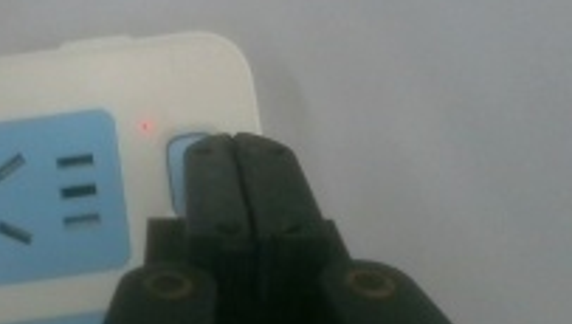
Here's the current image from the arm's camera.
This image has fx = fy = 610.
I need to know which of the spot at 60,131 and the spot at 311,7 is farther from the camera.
The spot at 311,7
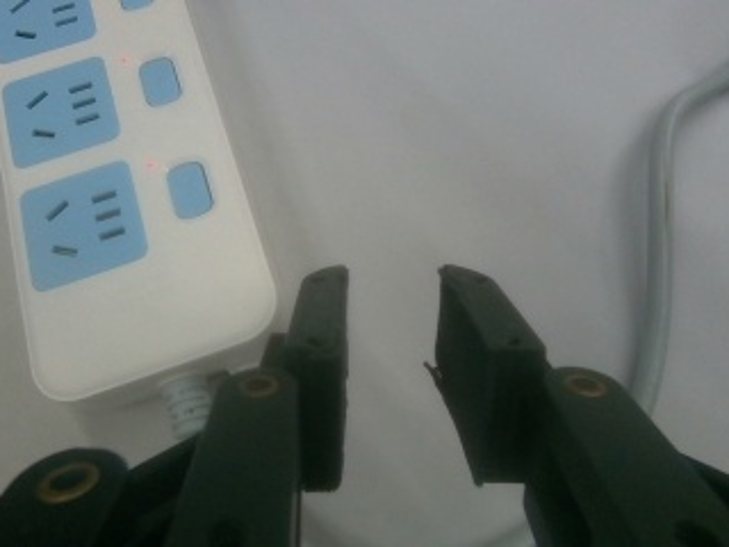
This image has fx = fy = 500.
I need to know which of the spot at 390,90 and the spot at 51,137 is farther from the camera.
The spot at 390,90
